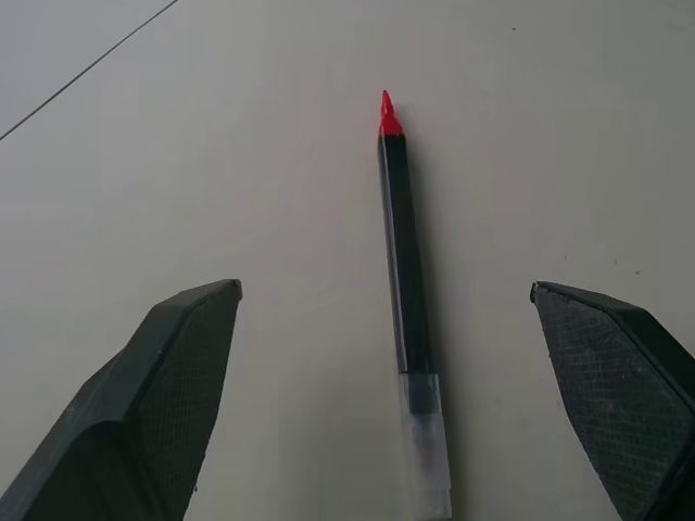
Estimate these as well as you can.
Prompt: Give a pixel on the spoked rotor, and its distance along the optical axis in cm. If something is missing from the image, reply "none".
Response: none

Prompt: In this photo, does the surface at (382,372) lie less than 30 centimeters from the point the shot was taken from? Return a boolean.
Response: true

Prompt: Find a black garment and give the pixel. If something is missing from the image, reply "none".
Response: none

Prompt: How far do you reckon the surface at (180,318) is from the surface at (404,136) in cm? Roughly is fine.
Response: 11 centimeters

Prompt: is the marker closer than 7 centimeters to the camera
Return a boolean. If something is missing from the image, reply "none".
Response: false

